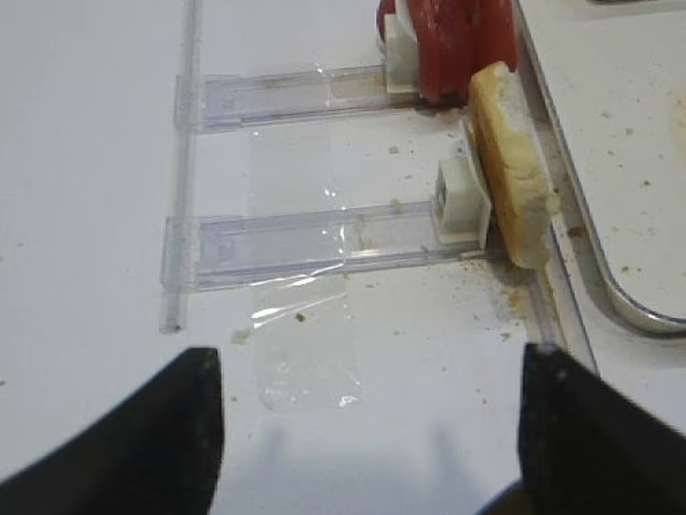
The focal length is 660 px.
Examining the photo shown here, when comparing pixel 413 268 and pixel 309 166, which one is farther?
pixel 309 166

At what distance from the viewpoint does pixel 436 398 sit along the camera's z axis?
0.285 m

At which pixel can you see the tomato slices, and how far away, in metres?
(454, 27), 0.334 metres

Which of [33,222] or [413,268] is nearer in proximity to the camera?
[413,268]

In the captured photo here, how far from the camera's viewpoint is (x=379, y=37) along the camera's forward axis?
40.5 centimetres

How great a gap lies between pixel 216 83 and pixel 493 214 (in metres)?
0.185

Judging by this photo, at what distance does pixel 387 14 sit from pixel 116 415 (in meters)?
0.304

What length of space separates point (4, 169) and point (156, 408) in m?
0.323

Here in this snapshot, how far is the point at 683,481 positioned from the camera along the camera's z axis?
7.2 centimetres

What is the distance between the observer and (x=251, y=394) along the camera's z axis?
291mm

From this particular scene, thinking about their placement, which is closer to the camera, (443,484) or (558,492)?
(558,492)

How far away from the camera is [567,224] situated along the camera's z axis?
1.069 feet

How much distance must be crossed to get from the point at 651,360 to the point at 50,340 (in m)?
0.268

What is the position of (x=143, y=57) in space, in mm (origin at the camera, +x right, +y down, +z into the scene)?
(-121, -122, 409)

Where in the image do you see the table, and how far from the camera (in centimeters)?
(53, 146), 37.5 centimeters

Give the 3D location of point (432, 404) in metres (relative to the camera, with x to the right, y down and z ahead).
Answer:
(0.038, 0.062, 0.284)

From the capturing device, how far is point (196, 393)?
10.5 cm

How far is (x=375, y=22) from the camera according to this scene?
415 mm

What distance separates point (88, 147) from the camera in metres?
0.373
